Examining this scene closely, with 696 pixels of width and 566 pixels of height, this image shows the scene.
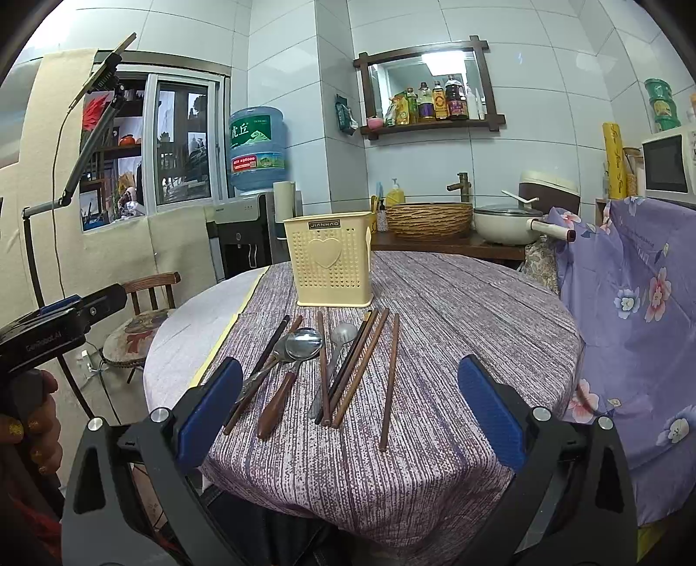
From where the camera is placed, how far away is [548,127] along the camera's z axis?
880 mm

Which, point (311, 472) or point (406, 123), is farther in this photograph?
point (406, 123)

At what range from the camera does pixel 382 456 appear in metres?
0.168

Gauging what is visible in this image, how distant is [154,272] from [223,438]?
1.000 m

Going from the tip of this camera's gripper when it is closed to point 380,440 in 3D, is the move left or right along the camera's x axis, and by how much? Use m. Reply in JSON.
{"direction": "right", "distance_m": 0.024}

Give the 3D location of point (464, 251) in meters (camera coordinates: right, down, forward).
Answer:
(0.405, -0.103, 0.875)

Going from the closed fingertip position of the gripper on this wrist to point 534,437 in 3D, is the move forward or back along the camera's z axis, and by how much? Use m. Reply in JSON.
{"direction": "back", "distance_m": 0.074}

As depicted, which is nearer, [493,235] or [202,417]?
[202,417]

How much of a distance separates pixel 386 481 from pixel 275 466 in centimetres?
8.2

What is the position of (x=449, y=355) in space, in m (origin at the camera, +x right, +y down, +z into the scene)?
(0.116, 0.086, 0.286)

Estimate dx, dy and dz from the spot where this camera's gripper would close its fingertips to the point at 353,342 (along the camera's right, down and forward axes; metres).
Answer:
(0.005, 0.041, 0.203)

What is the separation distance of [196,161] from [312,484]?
1.399m

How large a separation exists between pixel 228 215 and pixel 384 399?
3.532ft

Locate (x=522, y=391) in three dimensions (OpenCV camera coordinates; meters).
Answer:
(0.169, 0.107, 0.203)

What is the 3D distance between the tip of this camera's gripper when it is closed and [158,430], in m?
0.094

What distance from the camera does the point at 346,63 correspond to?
1136mm

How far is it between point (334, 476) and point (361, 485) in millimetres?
21

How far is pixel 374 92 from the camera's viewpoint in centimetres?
124.5

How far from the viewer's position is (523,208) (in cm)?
79.6

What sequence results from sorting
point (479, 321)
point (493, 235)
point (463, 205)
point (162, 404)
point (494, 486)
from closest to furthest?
point (494, 486) < point (162, 404) < point (479, 321) < point (493, 235) < point (463, 205)

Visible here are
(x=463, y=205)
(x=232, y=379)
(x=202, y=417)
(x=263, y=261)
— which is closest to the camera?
(x=202, y=417)

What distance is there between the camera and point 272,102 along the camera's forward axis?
1117 mm

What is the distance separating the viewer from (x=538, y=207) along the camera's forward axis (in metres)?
0.807

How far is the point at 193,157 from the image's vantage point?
1064 millimetres

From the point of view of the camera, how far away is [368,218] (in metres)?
0.420

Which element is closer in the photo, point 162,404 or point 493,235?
point 162,404

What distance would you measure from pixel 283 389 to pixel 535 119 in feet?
4.916
